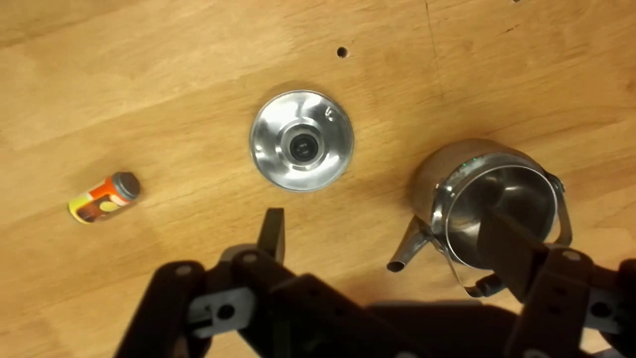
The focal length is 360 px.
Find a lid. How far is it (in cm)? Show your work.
Pixel: (278, 164)
Endpoints: (249, 141), (354, 141)
Size in pixels = 354 - 249 = 105 px
Real size ~ 9.5 cm
Distance = focal length * real size / size in pixels = 360 * 9.5 / 105 = 32.6 cm
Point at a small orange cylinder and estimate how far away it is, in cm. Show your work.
Pixel: (104, 197)
Endpoints: (97, 185), (112, 211)
Size in pixels = sqrt((112 - 97)**2 + (211 - 185)**2) = 30 px
Real size ~ 2.6 cm
Distance = focal length * real size / size in pixels = 360 * 2.6 / 30 = 31.2 cm
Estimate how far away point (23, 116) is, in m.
0.315
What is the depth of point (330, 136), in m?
0.329
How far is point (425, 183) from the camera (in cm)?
33.3
